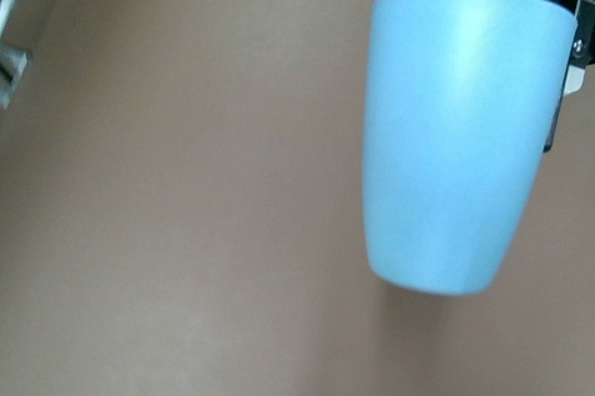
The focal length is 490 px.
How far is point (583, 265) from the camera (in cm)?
67.1
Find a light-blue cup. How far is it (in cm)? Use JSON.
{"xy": [469, 60], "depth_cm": 16.2}
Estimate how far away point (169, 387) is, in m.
0.542
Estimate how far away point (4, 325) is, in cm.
52.6
